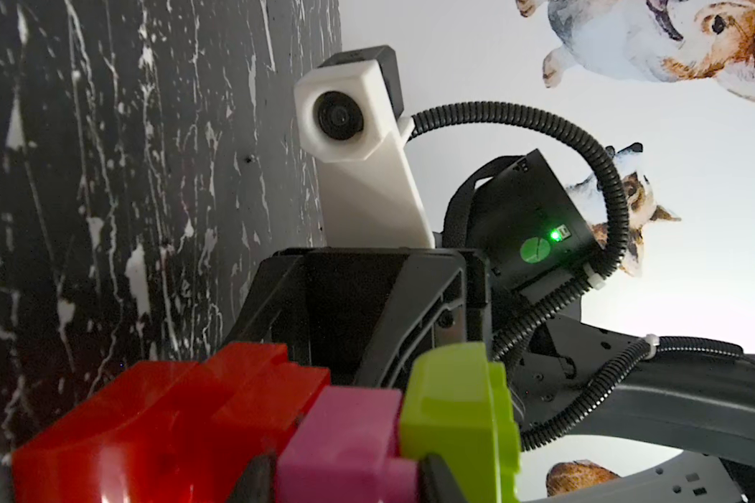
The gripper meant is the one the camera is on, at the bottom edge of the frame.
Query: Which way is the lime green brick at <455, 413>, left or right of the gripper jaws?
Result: For the lime green brick at <455, 413>, it's right.
